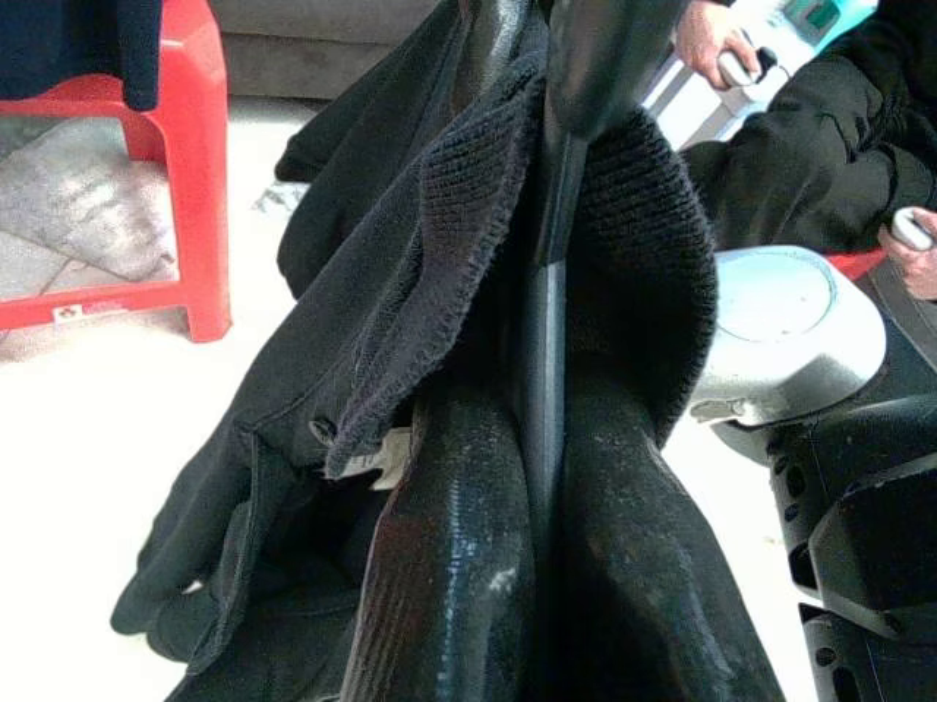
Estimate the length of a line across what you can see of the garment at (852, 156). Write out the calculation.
Real size ≈ 22.1 cm
Opposite edges: (792, 77), (893, 210)
Size in pixels = √((893 - 792)² + (210 - 77)²) = 167 px
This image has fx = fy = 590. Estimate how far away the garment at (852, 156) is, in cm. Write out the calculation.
Distance = focal length · real size / size in pixels = 590 · 22.1 / 167 = 78.1 cm
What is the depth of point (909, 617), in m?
0.190
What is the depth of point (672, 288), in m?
0.073
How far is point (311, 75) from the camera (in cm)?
102.3
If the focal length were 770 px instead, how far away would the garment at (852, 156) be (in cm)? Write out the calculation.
Distance = focal length · real size / size in pixels = 770 · 22.1 / 167 = 101.9 cm
